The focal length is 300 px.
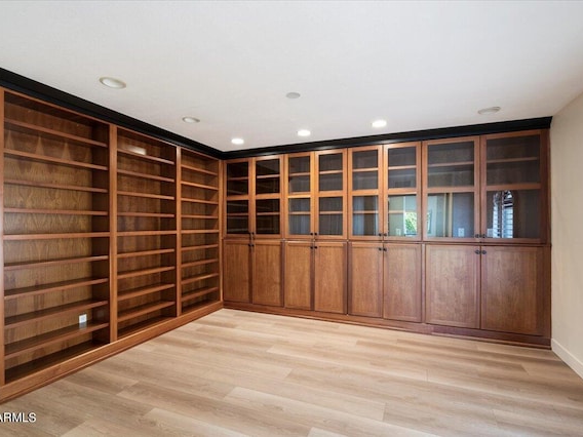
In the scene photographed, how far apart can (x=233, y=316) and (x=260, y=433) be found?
2489mm

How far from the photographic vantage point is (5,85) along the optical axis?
2.22 meters

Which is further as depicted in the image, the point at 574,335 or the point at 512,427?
the point at 574,335

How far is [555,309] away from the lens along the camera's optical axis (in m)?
3.08

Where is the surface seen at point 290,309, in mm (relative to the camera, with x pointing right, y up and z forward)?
(-8, -1295, 4304)

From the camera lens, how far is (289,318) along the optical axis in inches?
166

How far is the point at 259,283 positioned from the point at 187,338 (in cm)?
130

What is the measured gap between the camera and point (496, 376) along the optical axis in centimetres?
259

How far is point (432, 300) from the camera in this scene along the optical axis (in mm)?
3580

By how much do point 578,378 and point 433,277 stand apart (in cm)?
142

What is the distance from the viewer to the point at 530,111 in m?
2.98

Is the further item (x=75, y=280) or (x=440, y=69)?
(x=75, y=280)

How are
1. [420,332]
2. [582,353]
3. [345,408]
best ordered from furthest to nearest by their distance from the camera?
[420,332] → [582,353] → [345,408]

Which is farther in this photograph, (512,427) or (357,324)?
(357,324)

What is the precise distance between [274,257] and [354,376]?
2.13 meters

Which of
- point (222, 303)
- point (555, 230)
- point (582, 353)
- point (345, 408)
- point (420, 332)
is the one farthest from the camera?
point (222, 303)

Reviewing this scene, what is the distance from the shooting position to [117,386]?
245cm

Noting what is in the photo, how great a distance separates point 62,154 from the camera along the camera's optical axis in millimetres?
2858

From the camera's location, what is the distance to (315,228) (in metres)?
4.16

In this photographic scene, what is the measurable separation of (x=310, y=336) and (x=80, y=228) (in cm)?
269

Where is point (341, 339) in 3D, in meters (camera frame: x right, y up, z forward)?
(0.57, -1.38, 3.45)

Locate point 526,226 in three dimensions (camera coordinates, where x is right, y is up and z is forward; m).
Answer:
(2.54, -0.08, 3.29)

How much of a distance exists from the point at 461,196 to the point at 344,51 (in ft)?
7.92
